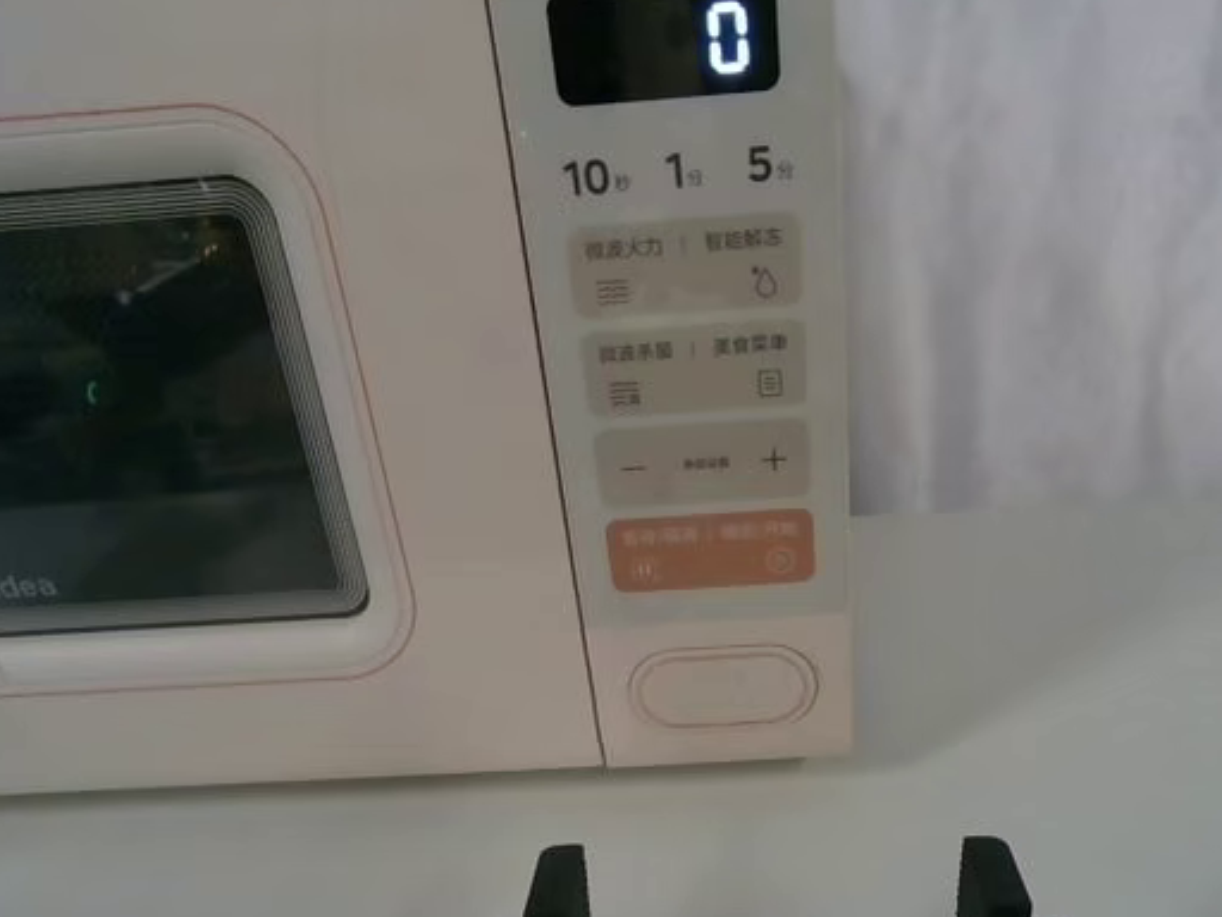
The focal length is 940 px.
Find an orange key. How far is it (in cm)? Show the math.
Location: (712, 555)
Opposite edges: (610, 557), (812, 545)
Apparent size = √((812 - 610)² + (557 - 545)²) = 202 px
Physical size ≈ 5.9 cm
Depth = focal length · physical size / apparent size = 940 · 5.9 / 202 = 27.5 cm
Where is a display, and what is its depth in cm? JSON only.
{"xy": [726, 39], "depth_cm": 21.7}
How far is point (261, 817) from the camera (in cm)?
31.2
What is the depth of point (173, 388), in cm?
26.1
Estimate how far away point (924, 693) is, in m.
0.356
